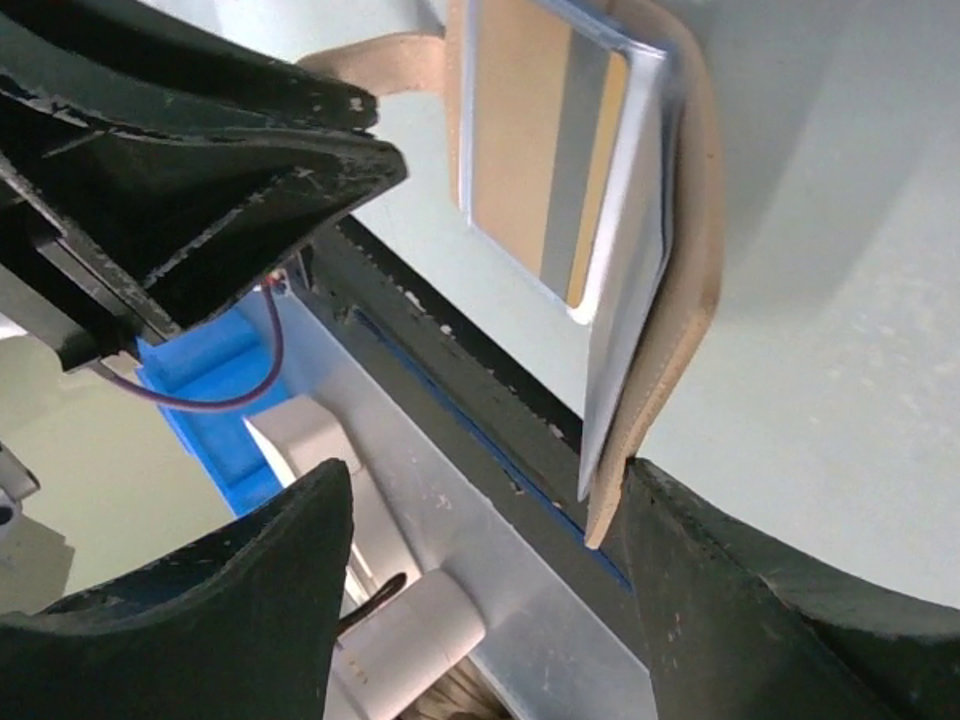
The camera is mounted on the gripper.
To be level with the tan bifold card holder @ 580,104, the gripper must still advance 85 millimetres.
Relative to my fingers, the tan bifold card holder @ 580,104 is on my right.
